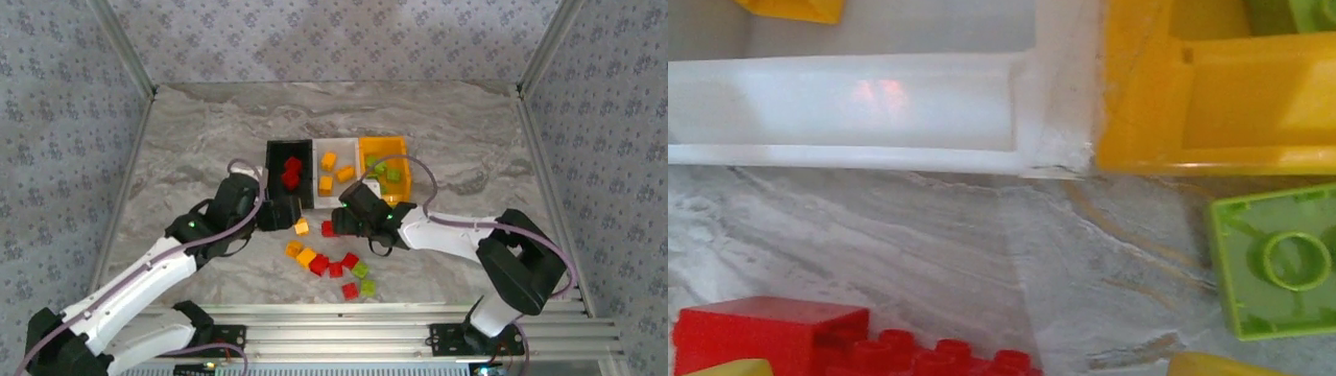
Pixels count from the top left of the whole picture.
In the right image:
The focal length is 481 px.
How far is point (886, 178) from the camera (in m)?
0.144
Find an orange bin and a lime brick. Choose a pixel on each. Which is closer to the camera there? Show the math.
Orange bin: at (1142, 50), depth ≈ 7.9 cm
Lime brick: at (1283, 259), depth ≈ 10.9 cm
Depths: 7.9 < 10.9
Closer to the camera: orange bin
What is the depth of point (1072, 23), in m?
0.079
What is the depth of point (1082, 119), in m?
0.090
